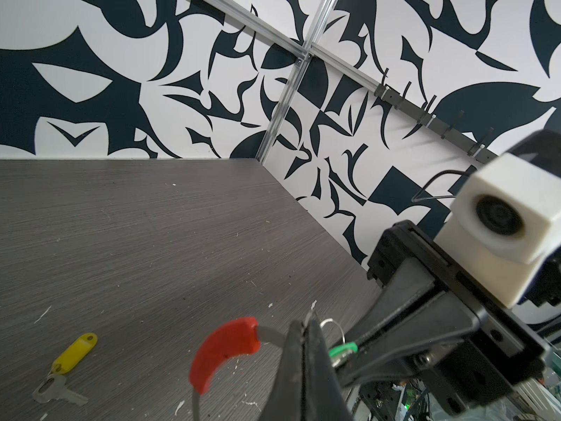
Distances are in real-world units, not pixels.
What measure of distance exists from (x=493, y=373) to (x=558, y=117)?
678mm

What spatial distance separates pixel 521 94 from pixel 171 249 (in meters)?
0.862

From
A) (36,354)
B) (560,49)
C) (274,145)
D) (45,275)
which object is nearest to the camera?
(36,354)

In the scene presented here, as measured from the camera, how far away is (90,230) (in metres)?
0.463

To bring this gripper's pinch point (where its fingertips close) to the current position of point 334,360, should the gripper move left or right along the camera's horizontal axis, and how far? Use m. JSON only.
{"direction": "right", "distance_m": 0.018}

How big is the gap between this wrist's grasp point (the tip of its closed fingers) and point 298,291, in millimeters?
487

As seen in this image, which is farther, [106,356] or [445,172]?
[445,172]

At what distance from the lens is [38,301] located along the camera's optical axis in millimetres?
359

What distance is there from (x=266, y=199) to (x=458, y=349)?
69.3cm

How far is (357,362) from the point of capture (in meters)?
0.114

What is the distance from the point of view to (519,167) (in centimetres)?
8.3

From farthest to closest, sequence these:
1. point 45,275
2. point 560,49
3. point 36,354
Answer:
point 560,49, point 45,275, point 36,354

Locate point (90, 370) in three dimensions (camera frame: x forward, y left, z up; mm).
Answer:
(328, 235, -187)

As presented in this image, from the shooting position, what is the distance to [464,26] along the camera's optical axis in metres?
0.544

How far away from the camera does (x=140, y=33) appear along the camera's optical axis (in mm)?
522

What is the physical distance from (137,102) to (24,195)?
0.287 m

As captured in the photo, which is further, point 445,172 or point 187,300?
point 445,172

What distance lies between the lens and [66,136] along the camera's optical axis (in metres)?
0.562

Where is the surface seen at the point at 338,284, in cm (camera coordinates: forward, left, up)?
(64.3, -16.4, -18.9)

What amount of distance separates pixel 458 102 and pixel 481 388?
0.680m

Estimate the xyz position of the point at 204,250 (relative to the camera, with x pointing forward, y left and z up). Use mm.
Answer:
(538, 163, -80)

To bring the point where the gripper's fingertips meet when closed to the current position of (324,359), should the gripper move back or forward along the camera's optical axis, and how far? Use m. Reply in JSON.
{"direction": "back", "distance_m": 0.021}

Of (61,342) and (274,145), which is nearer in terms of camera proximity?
(61,342)

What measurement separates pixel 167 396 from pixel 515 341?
0.388 meters

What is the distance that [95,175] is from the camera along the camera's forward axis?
0.563m

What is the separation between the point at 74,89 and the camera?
0.517 m

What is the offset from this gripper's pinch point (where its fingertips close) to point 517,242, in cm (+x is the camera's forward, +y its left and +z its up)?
(-0.5, -9.1, 3.4)
